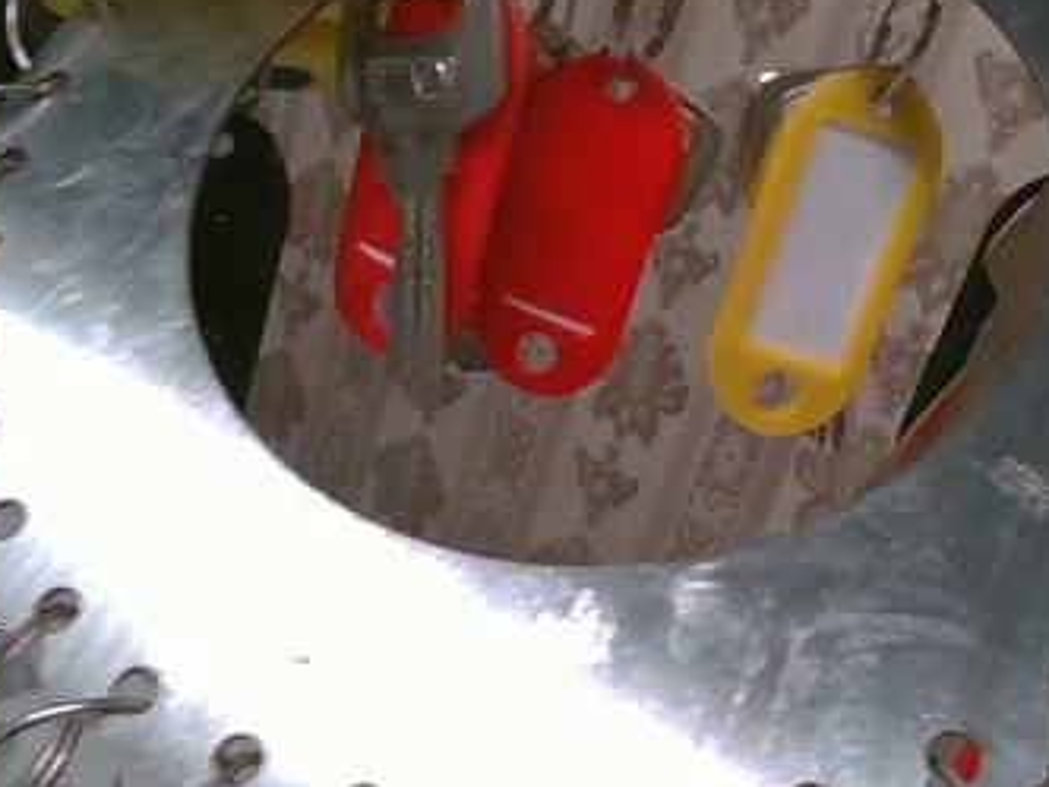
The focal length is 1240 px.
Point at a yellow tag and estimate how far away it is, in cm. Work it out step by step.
Location: (832, 251)
Opposite edges: (754, 432), (887, 67)
Span in pixels = √((887 - 754)² + (432 - 67)²) = 388 px
Physical span ≈ 4.9 cm
Depth = focal length · physical span / span in pixels = 1240 · 4.9 / 388 = 15.7 cm
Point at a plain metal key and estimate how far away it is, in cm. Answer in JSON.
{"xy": [415, 121], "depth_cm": 14.5}
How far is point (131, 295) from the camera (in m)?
0.119
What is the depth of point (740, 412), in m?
0.167
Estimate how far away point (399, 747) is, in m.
0.095
